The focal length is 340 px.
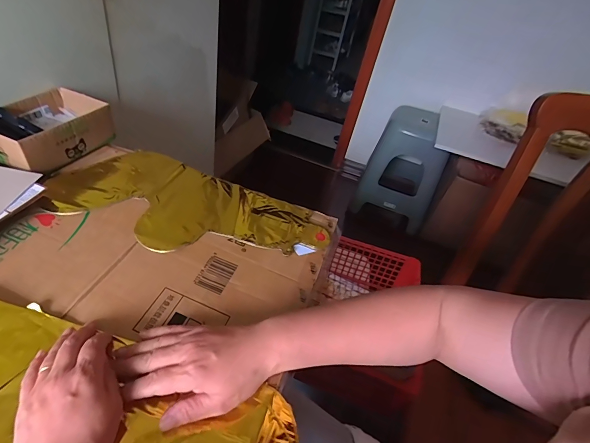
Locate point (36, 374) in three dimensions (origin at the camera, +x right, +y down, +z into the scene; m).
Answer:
(-0.237, 0.141, 0.285)

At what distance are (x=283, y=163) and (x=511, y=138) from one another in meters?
1.271

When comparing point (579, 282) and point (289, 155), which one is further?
point (289, 155)

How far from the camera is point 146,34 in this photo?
1.639 metres

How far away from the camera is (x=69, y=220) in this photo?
45.7 centimetres

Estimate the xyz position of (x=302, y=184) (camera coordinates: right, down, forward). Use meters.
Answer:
(0.042, -0.249, 2.303)

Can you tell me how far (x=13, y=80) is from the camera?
0.614 metres

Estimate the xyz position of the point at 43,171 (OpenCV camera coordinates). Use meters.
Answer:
(-0.414, -0.082, 0.511)

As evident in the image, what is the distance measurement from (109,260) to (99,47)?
1.770 ft

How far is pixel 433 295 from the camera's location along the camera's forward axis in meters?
0.376

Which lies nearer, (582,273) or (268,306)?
(268,306)

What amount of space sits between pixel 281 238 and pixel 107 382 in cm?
29.8

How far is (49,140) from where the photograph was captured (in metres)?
0.500

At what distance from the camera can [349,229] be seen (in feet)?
6.664

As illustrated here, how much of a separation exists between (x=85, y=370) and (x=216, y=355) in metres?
0.113

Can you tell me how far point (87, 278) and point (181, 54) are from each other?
5.620ft

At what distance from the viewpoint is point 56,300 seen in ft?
1.186

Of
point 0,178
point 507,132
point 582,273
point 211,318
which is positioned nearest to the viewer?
point 211,318

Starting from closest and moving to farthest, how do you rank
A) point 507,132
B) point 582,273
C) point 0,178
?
point 0,178, point 582,273, point 507,132

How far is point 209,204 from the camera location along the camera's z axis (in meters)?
0.531

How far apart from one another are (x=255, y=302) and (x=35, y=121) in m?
0.542

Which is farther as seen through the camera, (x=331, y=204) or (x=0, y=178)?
(x=331, y=204)

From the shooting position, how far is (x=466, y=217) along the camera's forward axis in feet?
6.467
